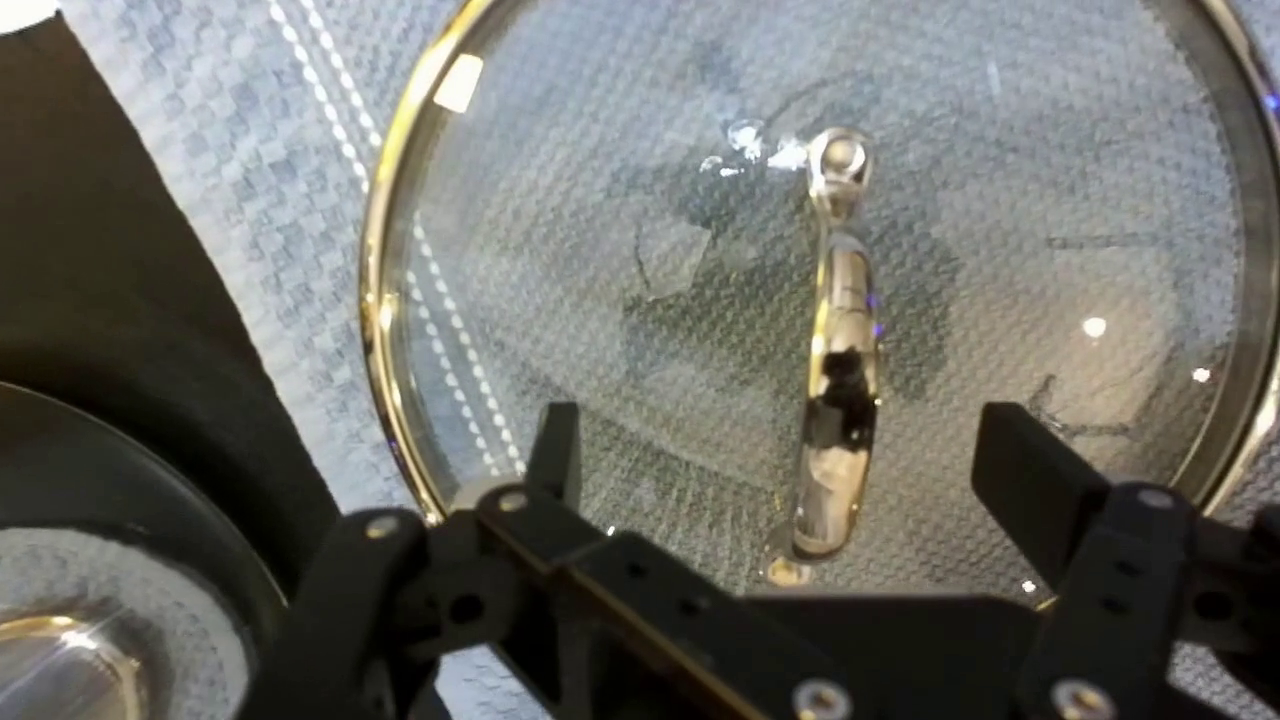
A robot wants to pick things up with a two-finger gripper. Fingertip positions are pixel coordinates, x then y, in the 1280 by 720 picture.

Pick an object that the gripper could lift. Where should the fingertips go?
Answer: [[746, 347], [901, 356]]

